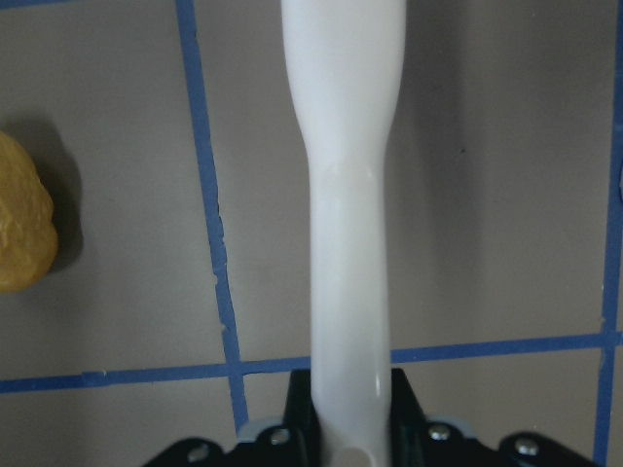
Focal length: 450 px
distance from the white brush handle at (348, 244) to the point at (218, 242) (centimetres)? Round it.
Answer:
17 cm
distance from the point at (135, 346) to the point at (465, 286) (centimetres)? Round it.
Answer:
22 cm
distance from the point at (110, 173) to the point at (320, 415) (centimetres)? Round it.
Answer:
21 cm
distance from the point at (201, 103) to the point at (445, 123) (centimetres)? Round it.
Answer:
14 cm
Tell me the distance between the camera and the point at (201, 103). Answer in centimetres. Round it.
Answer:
26 cm
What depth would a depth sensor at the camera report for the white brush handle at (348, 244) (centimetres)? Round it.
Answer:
13 cm
